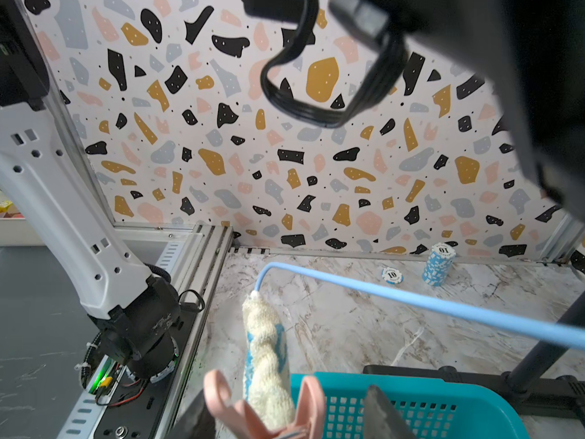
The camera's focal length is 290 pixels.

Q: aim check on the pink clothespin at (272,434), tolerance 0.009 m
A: no
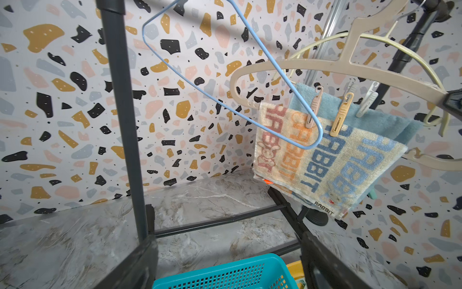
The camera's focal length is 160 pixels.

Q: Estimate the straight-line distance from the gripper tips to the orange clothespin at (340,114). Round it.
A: around 0.34 m
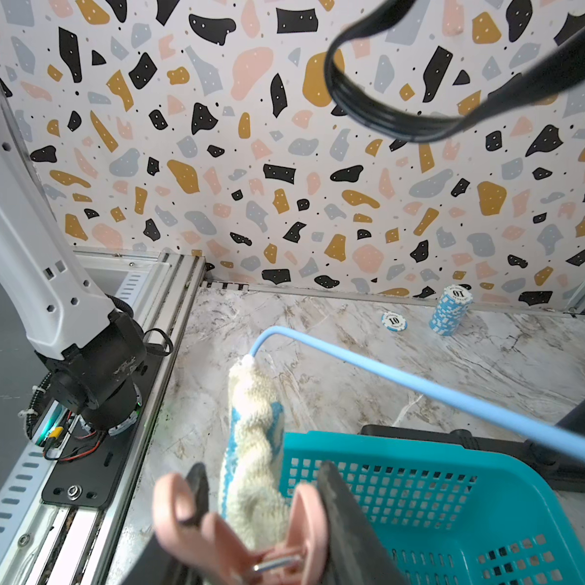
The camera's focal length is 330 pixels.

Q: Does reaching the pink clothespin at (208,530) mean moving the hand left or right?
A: left
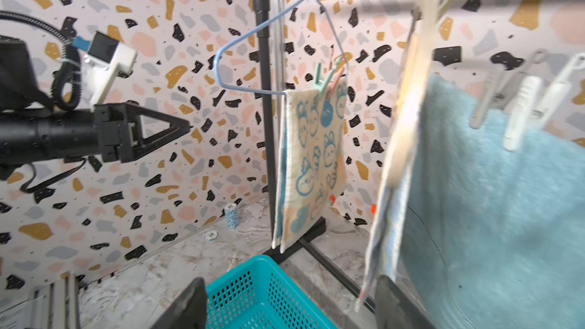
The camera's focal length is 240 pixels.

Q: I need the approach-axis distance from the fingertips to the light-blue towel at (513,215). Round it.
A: around 0.10 m
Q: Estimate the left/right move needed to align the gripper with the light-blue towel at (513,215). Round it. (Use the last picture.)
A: right by 0.19 m
